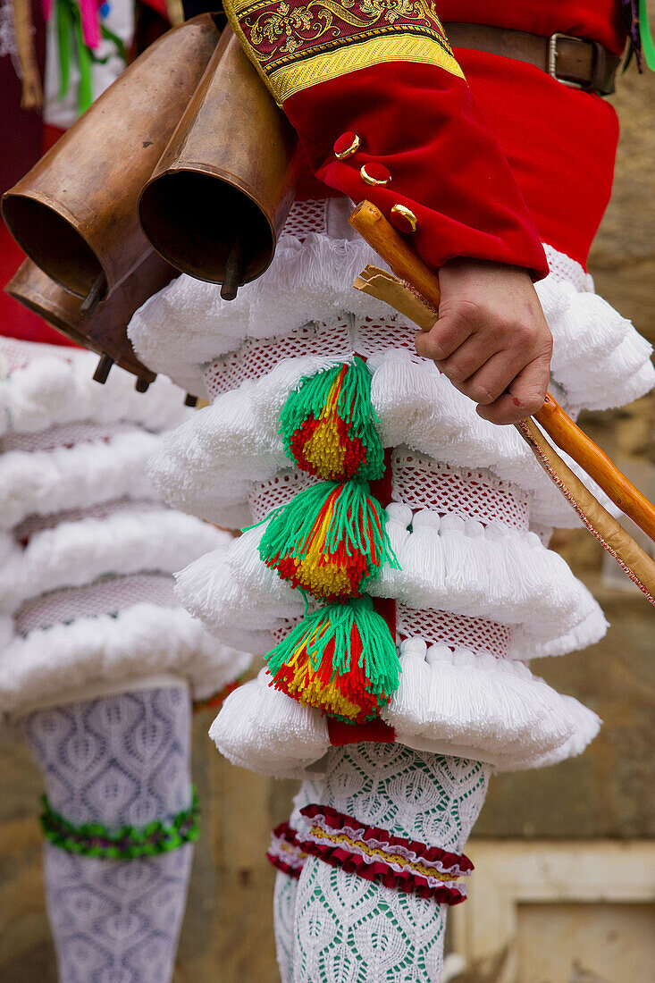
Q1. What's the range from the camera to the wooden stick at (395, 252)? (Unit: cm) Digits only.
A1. 94.5

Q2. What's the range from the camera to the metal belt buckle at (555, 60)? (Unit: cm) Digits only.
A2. 111.8

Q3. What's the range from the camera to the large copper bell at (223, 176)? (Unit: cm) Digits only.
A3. 98.1

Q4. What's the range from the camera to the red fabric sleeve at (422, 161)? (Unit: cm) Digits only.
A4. 95.1

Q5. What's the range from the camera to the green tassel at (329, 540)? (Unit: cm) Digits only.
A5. 98.8

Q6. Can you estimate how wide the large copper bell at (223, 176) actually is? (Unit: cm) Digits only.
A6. 9.4

